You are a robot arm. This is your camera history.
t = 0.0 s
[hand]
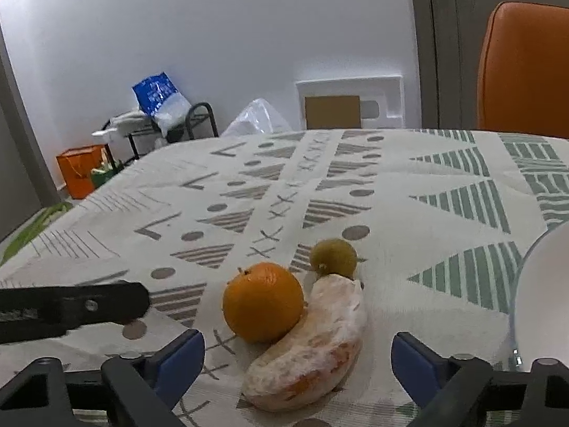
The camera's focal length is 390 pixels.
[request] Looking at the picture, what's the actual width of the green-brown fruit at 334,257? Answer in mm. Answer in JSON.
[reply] {"result_mm": 29}
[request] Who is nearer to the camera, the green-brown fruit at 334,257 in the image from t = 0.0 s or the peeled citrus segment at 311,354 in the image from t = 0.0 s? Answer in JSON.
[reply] {"result": "peeled citrus segment"}
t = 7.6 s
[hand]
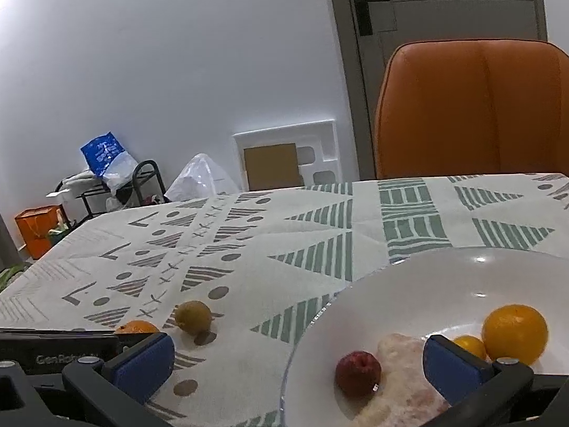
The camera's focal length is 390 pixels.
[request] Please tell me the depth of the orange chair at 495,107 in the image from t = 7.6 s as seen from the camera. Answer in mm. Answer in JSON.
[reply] {"result_mm": 629}
